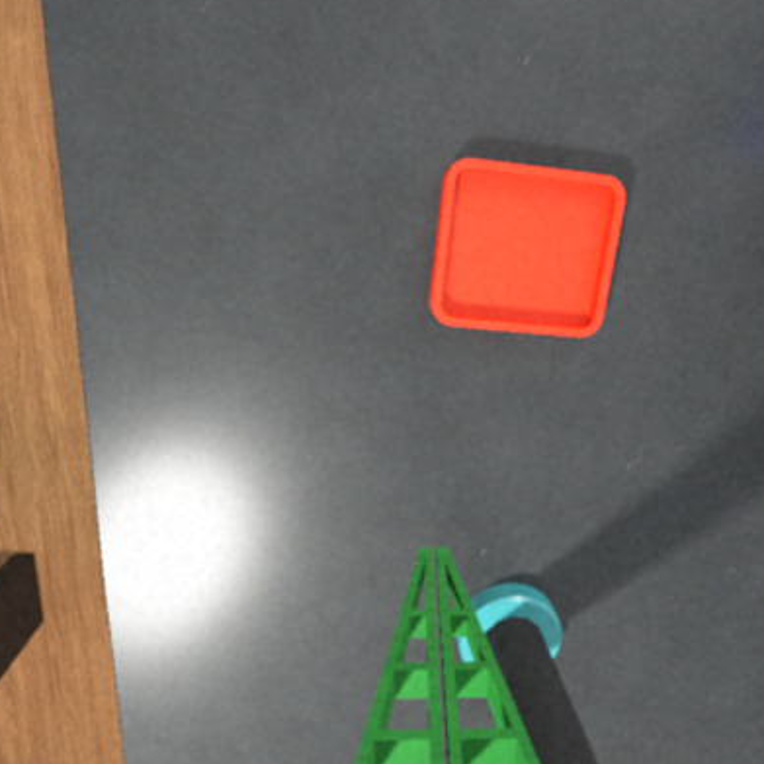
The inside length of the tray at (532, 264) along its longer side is 117 mm.
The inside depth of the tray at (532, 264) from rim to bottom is 12 mm.
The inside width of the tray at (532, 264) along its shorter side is 103 mm.
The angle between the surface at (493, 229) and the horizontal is 0°.
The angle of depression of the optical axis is 74°.
